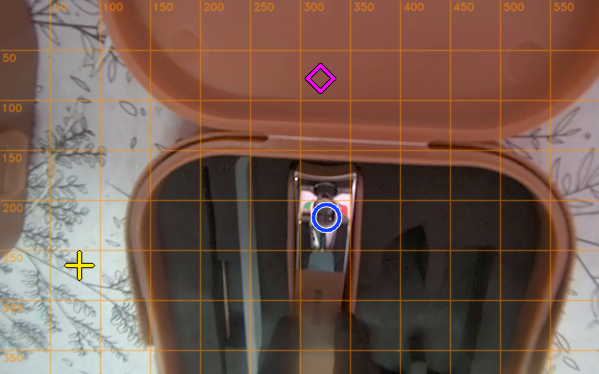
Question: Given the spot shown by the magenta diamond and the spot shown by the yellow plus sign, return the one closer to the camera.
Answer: the spot shown by the magenta diamond

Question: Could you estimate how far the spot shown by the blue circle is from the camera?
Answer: 8.5 centimetres

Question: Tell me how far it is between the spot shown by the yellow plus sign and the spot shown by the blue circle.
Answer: 9.2 centimetres

